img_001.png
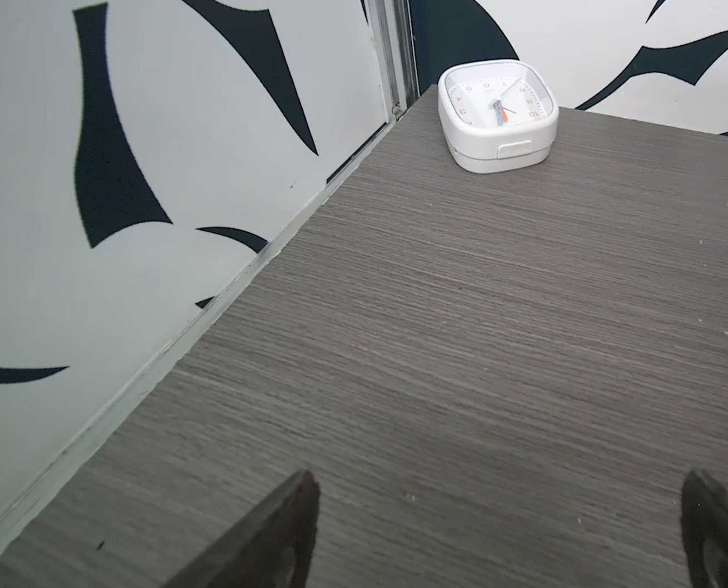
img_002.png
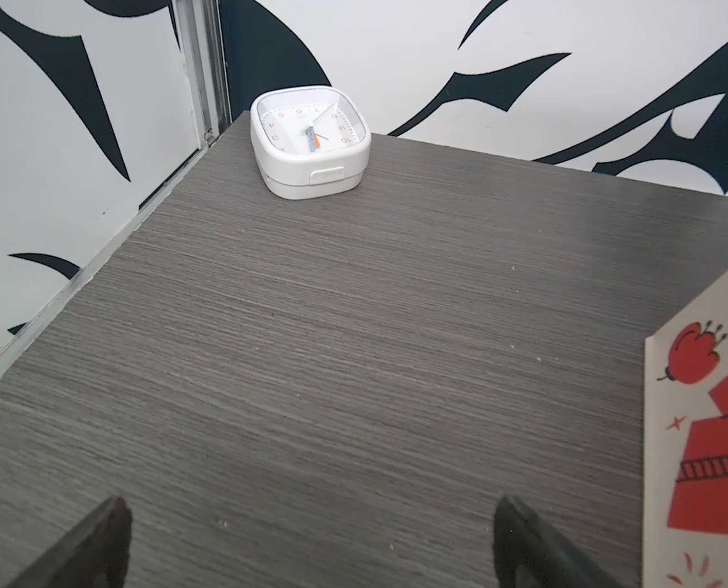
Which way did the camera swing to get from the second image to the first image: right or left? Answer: Left
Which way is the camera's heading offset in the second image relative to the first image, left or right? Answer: Right
